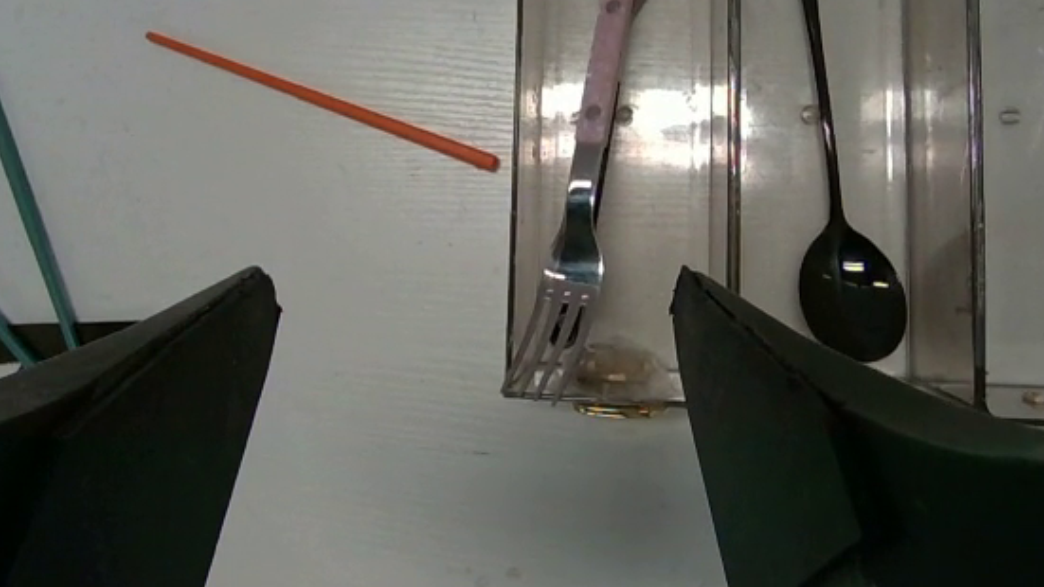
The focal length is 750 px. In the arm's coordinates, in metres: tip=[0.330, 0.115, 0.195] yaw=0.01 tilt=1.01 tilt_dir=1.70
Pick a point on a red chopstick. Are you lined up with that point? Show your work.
Red chopstick: pixel (324, 101)
Where the gripper would land if lowered vertically: (551, 289)
Error right in the image ≈ -0.111 m
Error up in the image ≈ 0.087 m
Image right, in the arm's axes = (cos(yaw), sin(yaw)) = (cos(0.01), sin(0.01)) = (1.000, 0.010)
Image up, in the arm's axes = (-sin(yaw), cos(yaw)) = (-0.010, 1.000)
Move = error right × image right + error up × image up = -0.111 × (1.000, 0.010) + 0.087 × (-0.010, 1.000) = (-0.112, 0.086) m
Target = tip + move = (0.330, 0.115) + (-0.112, 0.086) = (0.218, 0.201) m
Distance to move = √((-0.112)² + 0.086²) = 0.141 m
Lined up (within 0.02 m)? 0.141 ≥ 0.02, so no
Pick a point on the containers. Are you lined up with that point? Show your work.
Containers: pixel (734, 25)
Where the gripper would land if lowered vertically: (551, 289)
Error right in the image ≈ 0.071 m
Error up in the image ≈ 0.104 m
Image right, in the arm's axes = (cos(yaw), sin(yaw)) = (cos(0.01), sin(0.01)) = (1.000, 0.010)
Image up, in the arm's axes = (-sin(yaw), cos(yaw)) = (-0.010, 1.000)
Move = error right × image right + error up × image up = 0.071 × (1.000, 0.010) + 0.104 × (-0.010, 1.000) = (0.070, 0.105) m
Target = tip + move = (0.330, 0.115) + (0.070, 0.105) = (0.400, 0.220) m
Distance to move = √(0.070² + 0.105²) = 0.126 m
Lined up (within 0.02 m)? 0.126 ≥ 0.02, so no
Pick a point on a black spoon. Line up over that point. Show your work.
Black spoon: pixel (836, 271)
Where the gripper would land if lowered vertically: (551, 289)
Error right in the image ≈ 0.110 m
Error up in the image ≈ 0.008 m
Image right, in the arm's axes = (cos(yaw), sin(yaw)) = (cos(0.01), sin(0.01)) = (1.000, 0.010)
Image up, in the arm's axes = (-sin(yaw), cos(yaw)) = (-0.010, 1.000)
Move = error right × image right + error up × image up = 0.110 × (1.000, 0.010) + 0.008 × (-0.010, 1.000) = (0.110, 0.009) m
Target = tip + move = (0.330, 0.115) + (0.110, 0.009) = (0.440, 0.124) m
Distance to move = √(0.110² + 0.009²) = 0.110 m
Already lined up (within 0.02 m)? 0.110 ≥ 0.02, so no
